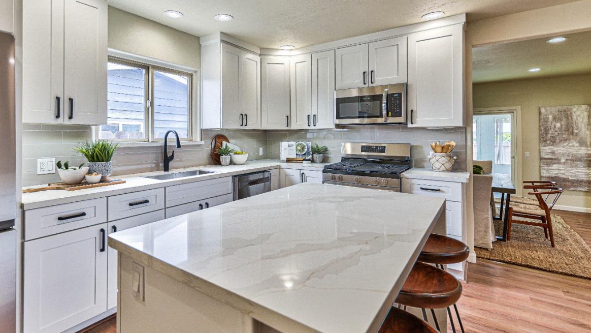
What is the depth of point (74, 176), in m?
2.15
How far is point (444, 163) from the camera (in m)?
3.06
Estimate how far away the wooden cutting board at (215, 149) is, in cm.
377.5
